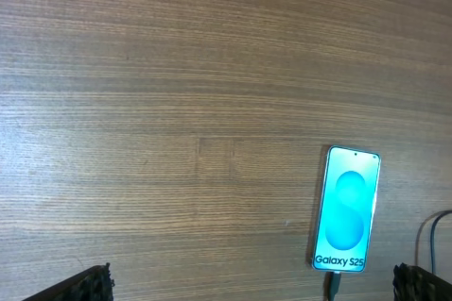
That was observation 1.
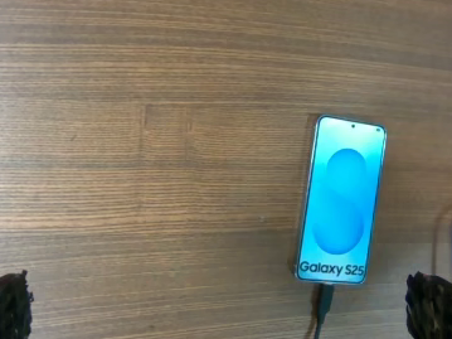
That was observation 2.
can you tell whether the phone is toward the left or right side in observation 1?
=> right
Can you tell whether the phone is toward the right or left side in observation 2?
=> right
